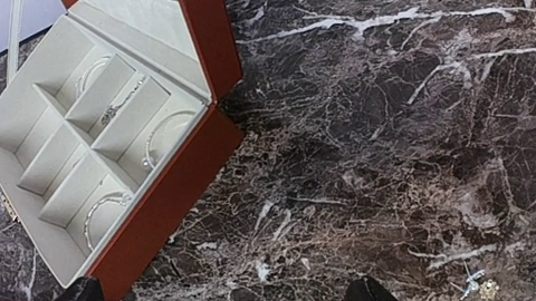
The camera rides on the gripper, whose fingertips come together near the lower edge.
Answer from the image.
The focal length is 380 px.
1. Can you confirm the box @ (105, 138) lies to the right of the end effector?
nope
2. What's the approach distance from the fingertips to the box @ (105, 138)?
205 mm
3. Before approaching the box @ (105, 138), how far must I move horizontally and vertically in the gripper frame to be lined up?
left 99 mm, down 71 mm
